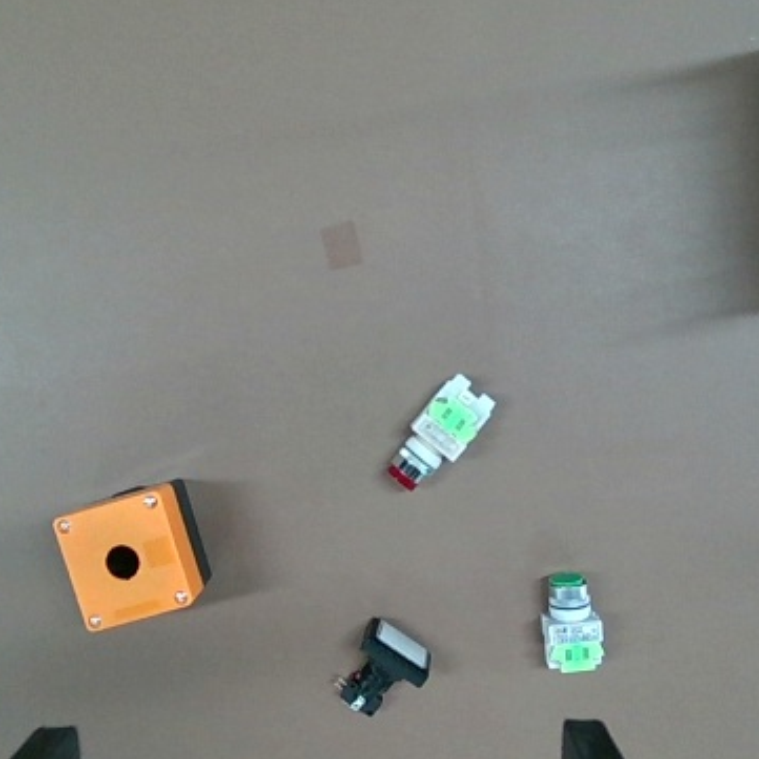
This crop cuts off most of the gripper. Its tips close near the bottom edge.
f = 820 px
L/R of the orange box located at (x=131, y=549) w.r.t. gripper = left
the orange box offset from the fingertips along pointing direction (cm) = 35.3
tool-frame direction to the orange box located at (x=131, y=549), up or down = down
